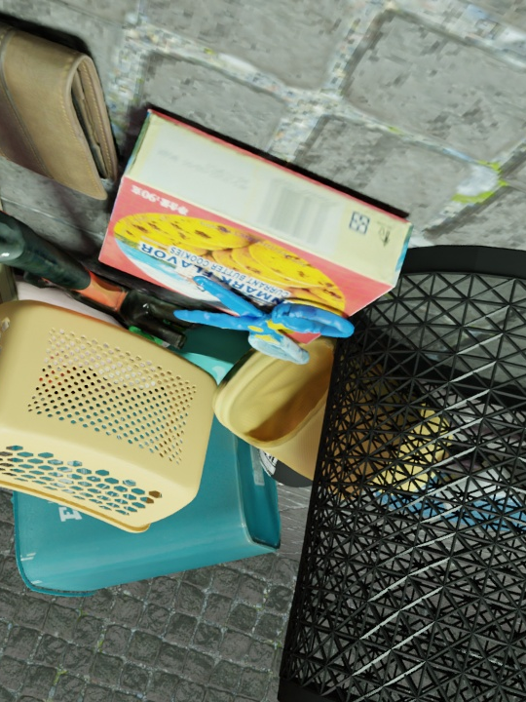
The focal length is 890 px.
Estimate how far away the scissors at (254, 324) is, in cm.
52.9
